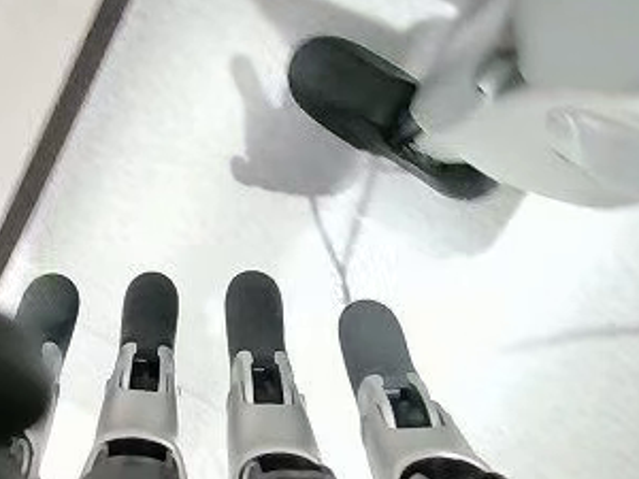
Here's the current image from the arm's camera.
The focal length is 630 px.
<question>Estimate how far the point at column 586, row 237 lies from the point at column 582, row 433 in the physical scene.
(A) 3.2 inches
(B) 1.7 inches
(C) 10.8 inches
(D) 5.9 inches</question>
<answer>D</answer>
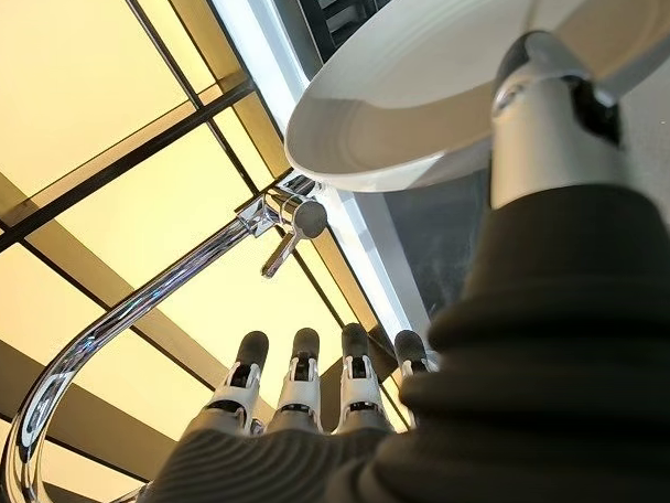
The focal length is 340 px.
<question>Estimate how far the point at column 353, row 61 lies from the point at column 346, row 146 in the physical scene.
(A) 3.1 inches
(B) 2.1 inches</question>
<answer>A</answer>
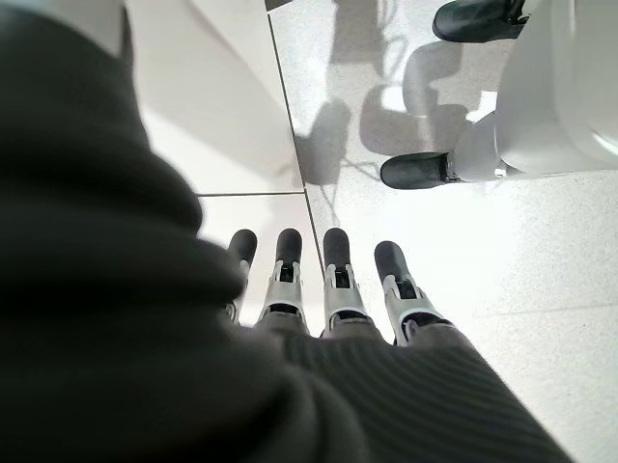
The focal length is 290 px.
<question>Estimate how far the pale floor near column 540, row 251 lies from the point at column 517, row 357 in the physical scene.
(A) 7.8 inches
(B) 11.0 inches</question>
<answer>A</answer>
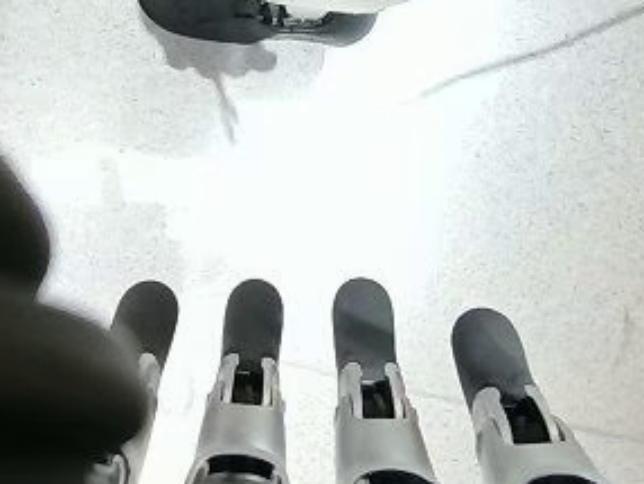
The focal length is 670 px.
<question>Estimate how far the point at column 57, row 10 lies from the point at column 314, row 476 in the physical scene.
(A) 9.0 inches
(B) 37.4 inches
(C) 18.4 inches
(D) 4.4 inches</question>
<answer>C</answer>
